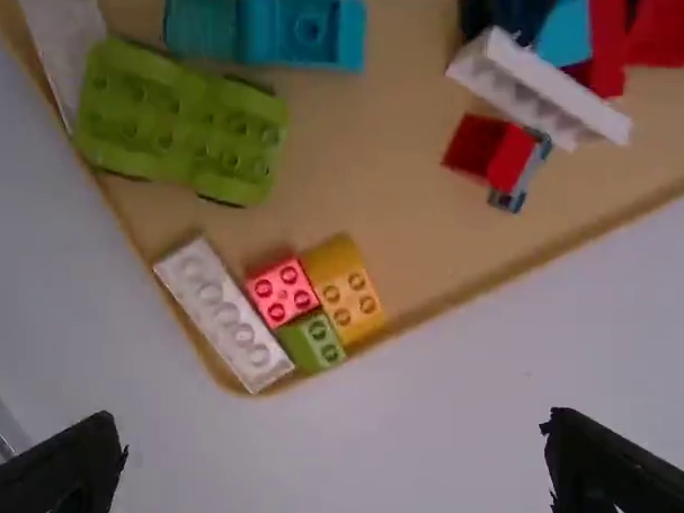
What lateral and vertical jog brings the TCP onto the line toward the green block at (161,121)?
Left 3.2 in, up 1.8 in.
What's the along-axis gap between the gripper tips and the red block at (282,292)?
6.0 in.
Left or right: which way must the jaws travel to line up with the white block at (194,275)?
Left.
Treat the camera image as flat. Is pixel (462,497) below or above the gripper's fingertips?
Below.
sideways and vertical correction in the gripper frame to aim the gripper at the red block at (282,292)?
Left 1.2 in, down 1.9 in.
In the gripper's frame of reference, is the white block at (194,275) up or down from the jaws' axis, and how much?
Down 1.5 in.
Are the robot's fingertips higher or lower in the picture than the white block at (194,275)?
Lower.
